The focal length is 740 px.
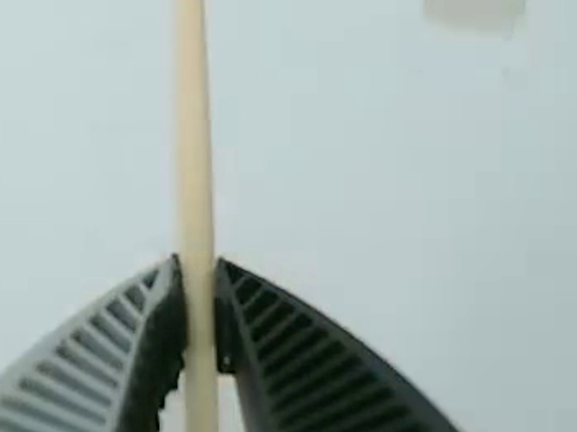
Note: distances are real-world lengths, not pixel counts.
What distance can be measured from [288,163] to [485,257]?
13.3 centimetres

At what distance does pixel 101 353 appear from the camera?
100mm

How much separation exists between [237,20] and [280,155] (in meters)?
0.07

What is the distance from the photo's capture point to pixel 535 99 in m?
0.40

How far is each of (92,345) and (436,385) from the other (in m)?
0.40

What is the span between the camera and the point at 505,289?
0.45 m

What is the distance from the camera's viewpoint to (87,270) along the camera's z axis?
400 millimetres

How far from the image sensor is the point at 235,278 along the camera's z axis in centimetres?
12.5

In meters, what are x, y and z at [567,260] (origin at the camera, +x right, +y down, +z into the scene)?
(0.164, 0.026, 0.448)

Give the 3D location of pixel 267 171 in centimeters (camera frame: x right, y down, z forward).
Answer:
(-1.1, -2.3, 39.1)

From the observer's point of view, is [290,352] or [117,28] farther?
[117,28]

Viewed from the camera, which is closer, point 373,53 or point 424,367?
point 373,53

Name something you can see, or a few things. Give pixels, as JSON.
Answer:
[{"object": "wooden chopstick", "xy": [198, 247]}]

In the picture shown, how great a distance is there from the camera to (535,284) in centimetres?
45.2

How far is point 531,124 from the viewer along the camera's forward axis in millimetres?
408

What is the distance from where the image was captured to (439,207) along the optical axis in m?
0.42

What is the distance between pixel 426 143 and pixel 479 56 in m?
0.05

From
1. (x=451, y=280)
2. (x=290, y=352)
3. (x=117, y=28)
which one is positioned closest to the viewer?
(x=290, y=352)
